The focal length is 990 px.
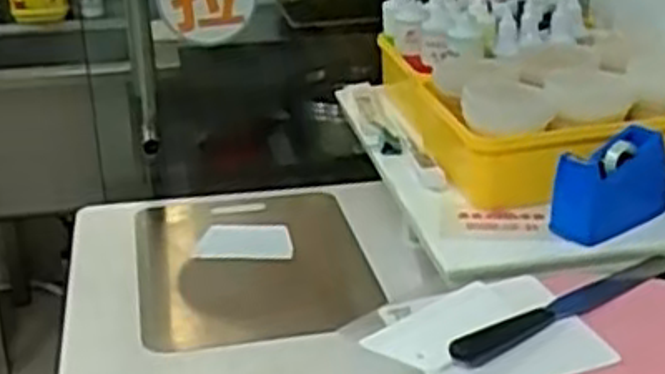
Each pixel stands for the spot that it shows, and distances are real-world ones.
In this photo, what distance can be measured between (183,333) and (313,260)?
0.21 meters

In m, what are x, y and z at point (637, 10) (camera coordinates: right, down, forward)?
(0.428, -0.247, 1.377)

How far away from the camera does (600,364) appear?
0.83 meters

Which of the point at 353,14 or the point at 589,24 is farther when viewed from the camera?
the point at 353,14

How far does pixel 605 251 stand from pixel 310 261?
0.43 metres

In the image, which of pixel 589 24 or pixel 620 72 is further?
pixel 589 24

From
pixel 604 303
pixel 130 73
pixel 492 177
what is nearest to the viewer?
pixel 604 303

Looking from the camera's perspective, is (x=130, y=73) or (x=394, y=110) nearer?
(x=394, y=110)

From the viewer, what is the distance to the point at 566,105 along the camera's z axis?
1.11 m

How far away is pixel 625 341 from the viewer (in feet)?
2.82

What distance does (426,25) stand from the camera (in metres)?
1.35

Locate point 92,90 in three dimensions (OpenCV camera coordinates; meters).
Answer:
(-0.572, -0.230, 2.382)

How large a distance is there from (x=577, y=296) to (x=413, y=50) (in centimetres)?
56.1

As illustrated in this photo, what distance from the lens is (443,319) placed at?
2.858ft

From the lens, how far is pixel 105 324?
1.37m

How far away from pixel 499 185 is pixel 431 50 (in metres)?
0.32

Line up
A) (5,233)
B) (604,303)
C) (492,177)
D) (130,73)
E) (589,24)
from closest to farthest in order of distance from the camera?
(604,303), (492,177), (589,24), (130,73), (5,233)

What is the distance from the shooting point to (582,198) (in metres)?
1.01

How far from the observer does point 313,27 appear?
2573mm

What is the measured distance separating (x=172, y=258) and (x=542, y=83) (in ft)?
1.80

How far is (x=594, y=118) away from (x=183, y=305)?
54.0 centimetres

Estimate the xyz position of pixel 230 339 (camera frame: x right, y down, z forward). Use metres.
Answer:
(-0.119, 0.178, 1.162)

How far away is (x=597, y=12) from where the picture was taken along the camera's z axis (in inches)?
55.69
